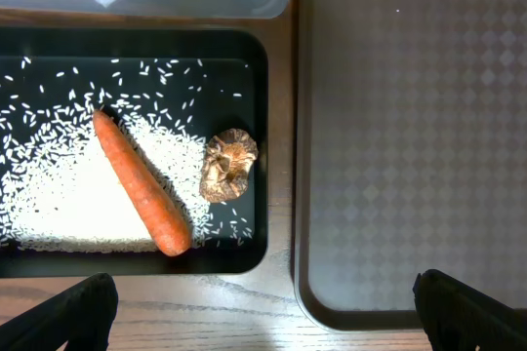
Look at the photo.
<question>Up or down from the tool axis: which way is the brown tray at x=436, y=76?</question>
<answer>up</answer>
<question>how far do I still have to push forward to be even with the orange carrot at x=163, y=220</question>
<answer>about 5.5 inches</answer>
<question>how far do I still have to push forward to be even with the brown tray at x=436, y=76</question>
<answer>about 8.9 inches</answer>
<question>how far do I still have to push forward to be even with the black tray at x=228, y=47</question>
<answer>about 8.4 inches</answer>
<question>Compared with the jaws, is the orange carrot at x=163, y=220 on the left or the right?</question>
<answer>left</answer>
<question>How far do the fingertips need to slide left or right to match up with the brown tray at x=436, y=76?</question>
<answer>6.0 inches to the right</answer>
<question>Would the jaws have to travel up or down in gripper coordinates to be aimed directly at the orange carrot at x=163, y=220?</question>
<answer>down</answer>
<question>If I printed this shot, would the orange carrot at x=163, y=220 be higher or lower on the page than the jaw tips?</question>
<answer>higher</answer>
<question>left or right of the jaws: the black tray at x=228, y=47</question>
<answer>left</answer>
